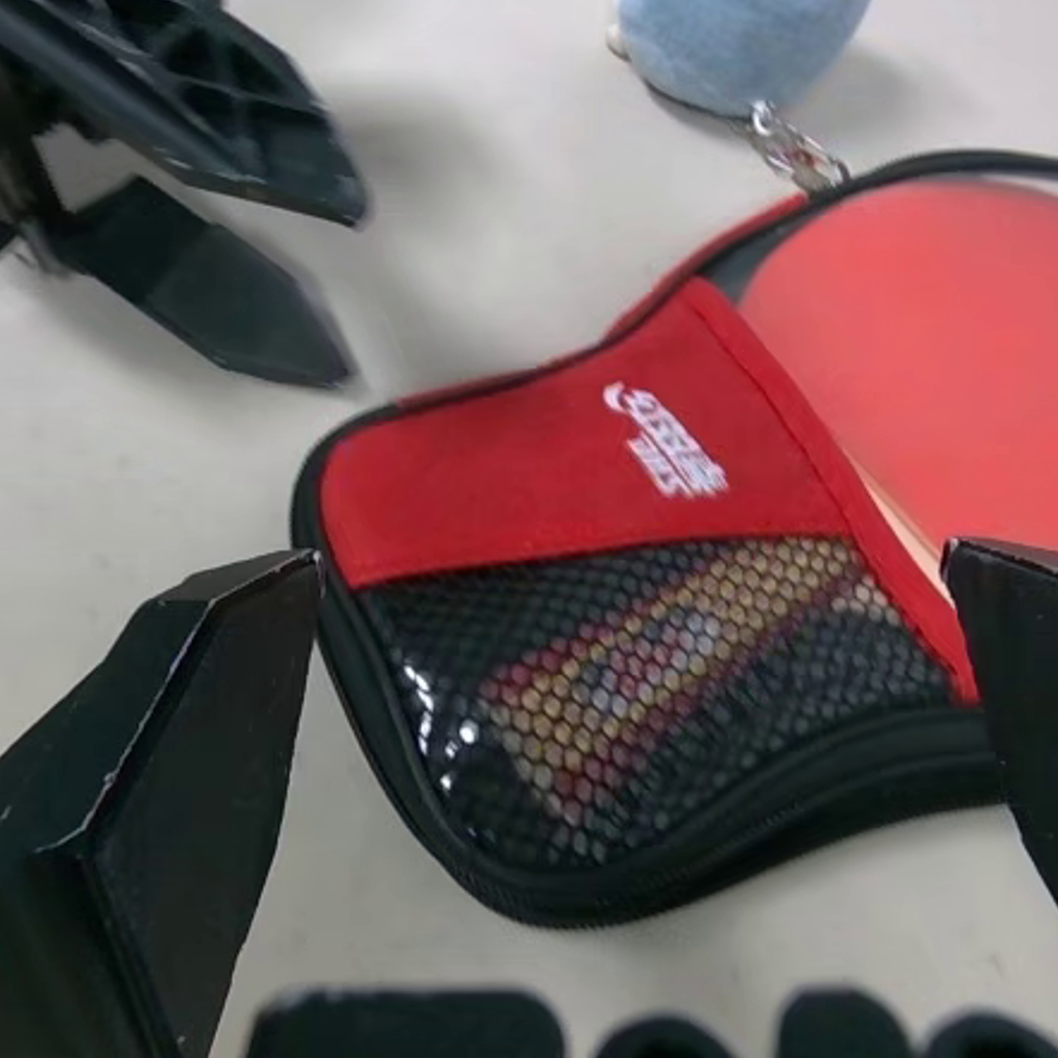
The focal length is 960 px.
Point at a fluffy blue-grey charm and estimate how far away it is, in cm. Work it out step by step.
Location: (740, 3)
Opposite edges: (618, 13), (862, 13)
Size in the image = 862 − 618 = 244 px
Physical size ≈ 6.8 cm
Depth = focal length × physical size / size in the image = 960 × 6.8 / 244 = 26.8 cm
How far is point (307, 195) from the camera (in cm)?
16.0
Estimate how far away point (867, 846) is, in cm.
19.3
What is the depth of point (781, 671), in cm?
19.1
